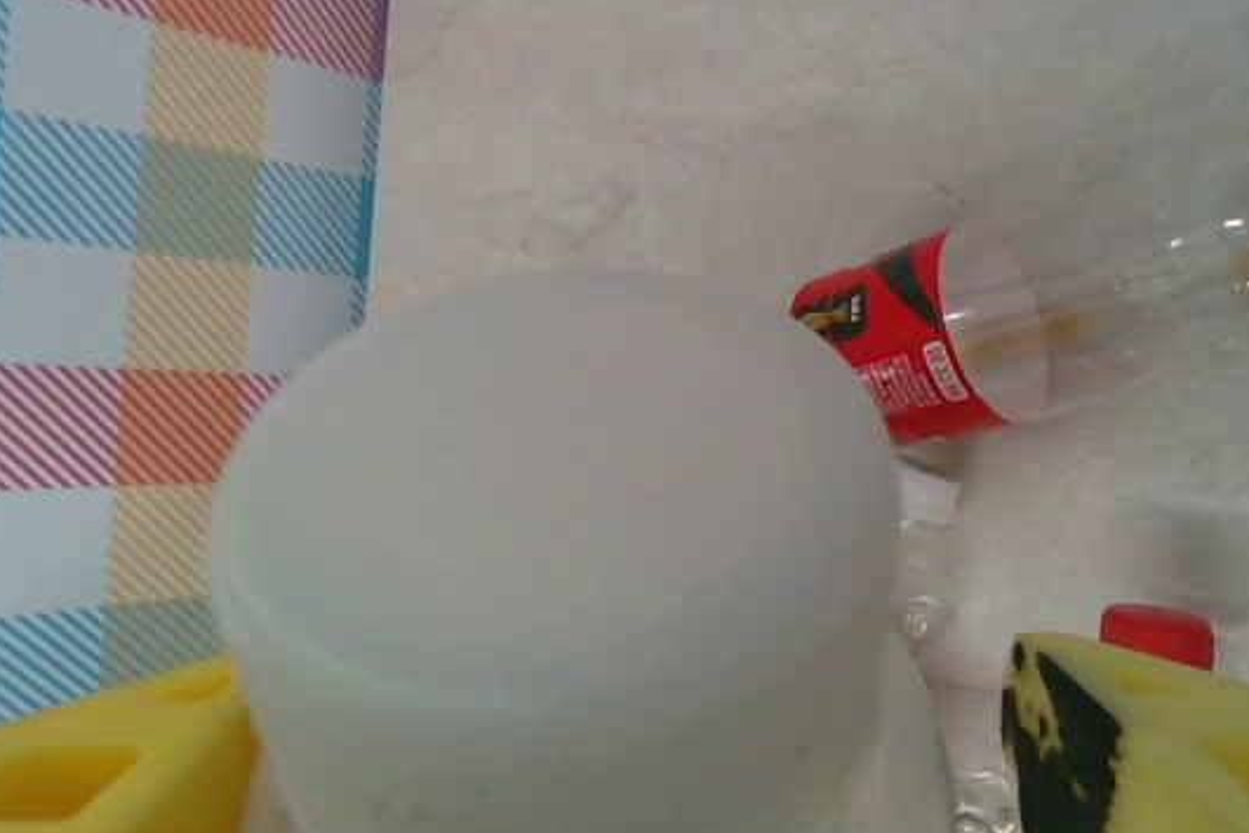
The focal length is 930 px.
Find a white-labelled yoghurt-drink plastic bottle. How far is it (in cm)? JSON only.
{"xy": [551, 556], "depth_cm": 5.9}
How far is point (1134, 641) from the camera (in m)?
0.265
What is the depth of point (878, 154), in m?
0.393
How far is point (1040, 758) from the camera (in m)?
0.085
